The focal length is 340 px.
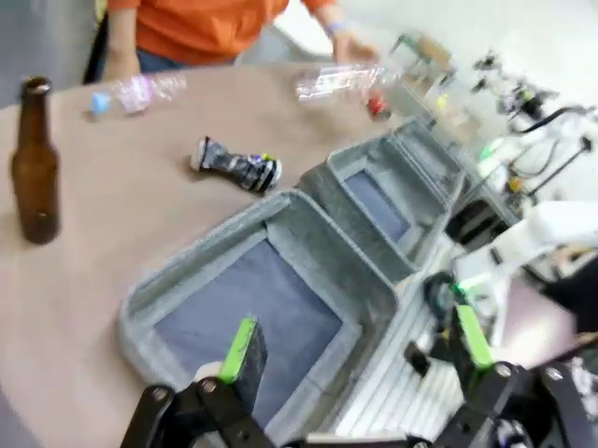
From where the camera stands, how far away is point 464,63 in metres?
2.732

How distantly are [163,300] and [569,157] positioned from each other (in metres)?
2.584

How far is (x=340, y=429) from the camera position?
50.5 cm

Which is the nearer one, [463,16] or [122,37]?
[122,37]

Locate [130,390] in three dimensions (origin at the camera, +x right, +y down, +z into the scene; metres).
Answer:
(-0.167, 0.160, 0.280)

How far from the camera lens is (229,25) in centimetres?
62.5

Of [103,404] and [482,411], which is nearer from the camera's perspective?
[482,411]

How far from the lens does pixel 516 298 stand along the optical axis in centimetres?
97.5

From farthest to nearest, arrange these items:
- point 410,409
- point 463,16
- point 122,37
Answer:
1. point 463,16
2. point 410,409
3. point 122,37

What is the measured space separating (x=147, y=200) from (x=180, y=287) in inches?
5.24

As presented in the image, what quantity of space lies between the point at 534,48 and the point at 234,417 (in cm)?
357.0

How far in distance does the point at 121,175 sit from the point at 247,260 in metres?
0.207

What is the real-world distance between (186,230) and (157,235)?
0.041 m

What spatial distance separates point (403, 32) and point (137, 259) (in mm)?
3457

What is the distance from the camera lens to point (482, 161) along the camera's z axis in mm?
1824

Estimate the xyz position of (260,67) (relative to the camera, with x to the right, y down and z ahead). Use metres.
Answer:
(-0.097, -0.404, 0.779)

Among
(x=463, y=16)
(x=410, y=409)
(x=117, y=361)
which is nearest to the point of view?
(x=117, y=361)

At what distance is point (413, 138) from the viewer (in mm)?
948

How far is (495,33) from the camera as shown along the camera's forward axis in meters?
2.438

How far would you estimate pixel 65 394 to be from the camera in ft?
0.792

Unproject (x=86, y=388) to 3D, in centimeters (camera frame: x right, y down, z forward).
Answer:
(-20.5, 15.4, 25.6)

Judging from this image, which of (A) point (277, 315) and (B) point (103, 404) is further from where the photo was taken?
(A) point (277, 315)

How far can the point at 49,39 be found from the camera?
137.1 cm
